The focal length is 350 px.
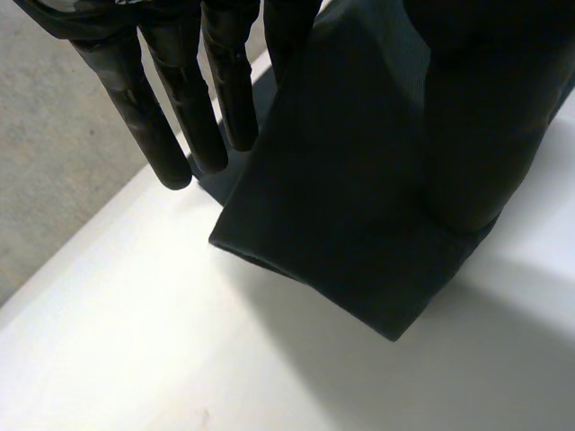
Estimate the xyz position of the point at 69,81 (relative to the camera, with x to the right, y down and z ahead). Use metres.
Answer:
(-0.353, -0.222, 0.564)

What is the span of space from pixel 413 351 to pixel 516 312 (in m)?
0.036

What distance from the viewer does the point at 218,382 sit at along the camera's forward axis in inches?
6.53

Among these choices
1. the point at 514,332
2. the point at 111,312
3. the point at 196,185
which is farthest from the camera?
the point at 196,185

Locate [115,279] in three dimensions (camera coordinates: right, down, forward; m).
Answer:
(-0.166, 0.059, 0.336)

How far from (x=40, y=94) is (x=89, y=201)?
0.184 m

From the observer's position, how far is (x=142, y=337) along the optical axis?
23.4 cm

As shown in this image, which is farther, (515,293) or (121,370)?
(121,370)

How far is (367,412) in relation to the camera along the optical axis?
0.118m

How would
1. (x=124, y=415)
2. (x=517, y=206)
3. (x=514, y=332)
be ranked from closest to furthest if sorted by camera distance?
1. (x=514, y=332)
2. (x=517, y=206)
3. (x=124, y=415)

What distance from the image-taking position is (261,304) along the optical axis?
185mm

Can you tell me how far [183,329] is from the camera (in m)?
0.212

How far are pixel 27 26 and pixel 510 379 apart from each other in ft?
2.307

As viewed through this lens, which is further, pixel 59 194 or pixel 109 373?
pixel 59 194

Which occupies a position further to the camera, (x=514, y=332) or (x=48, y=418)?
(x=48, y=418)

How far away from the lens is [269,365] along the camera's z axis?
155 millimetres

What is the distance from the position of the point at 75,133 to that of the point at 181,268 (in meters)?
0.459

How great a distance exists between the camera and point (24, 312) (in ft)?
1.543

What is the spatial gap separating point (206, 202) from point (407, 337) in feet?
0.800

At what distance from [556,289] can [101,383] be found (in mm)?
252

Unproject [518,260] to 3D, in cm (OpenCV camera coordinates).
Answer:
(8.3, 1.5, 12.6)

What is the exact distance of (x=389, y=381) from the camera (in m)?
0.121

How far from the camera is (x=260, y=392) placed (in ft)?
0.485
